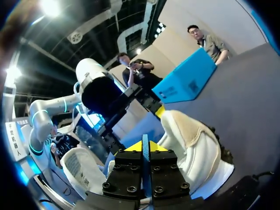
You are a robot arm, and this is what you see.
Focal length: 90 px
Question: camera to the shoe near (192, 144) longer than camera to point (205, 100)?
A) No
B) Yes
Answer: A)

Question: Kindly provide the distance between point (205, 100) and the shoe near (192, 144).
A) 13 cm
B) 26 cm
C) 3 cm
D) 6 cm
Answer: B)

Question: Give me the range from the camera to point (90, 152).
A) 131 cm
B) 202 cm
Answer: B)

Question: Using depth, how far is point (171, 69) from point (98, 109)?
A) 248 cm
B) 400 cm
Answer: A)

